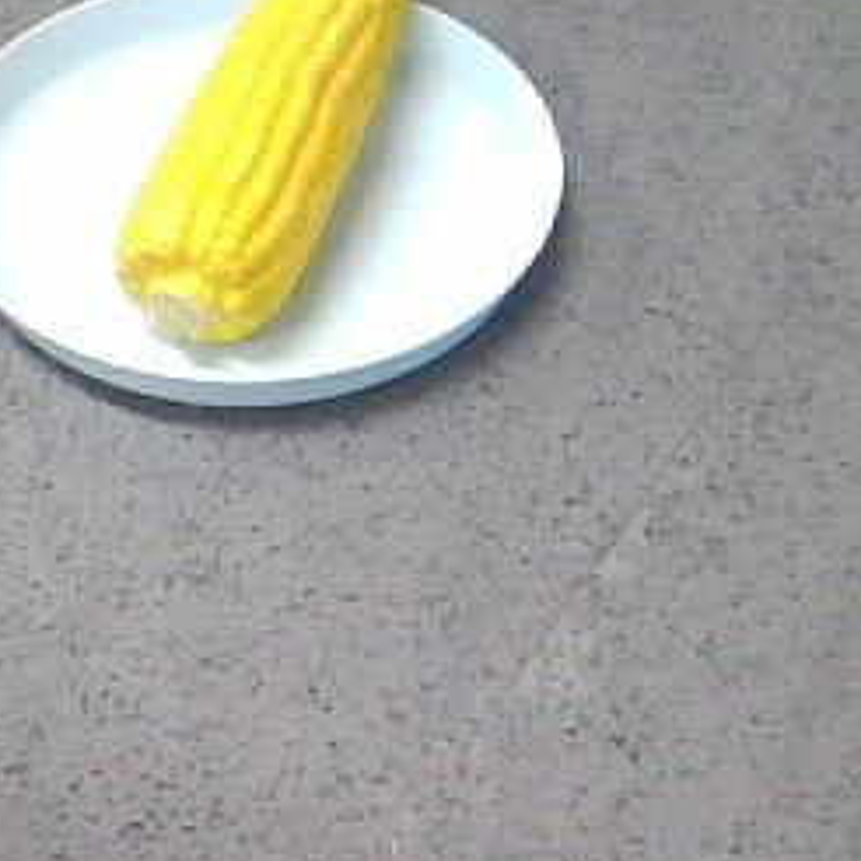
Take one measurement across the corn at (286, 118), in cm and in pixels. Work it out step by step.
True size: about 4.9 cm
Opposite edges: (205, 73), (358, 159)
Apparent size = sqrt((358 - 205)^2 + (159 - 73)^2) = 176 px
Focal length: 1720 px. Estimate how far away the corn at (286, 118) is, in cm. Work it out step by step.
Distance from the camera = focal length * true size / apparent size = 1720 * 4.9 / 176 = 47.9 cm
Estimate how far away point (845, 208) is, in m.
0.52
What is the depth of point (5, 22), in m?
0.58
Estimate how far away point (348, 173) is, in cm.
52.7
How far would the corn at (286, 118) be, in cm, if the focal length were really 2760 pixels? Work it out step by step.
Distance from the camera = focal length * true size / apparent size = 2760 * 4.9 / 176 = 76.8 cm
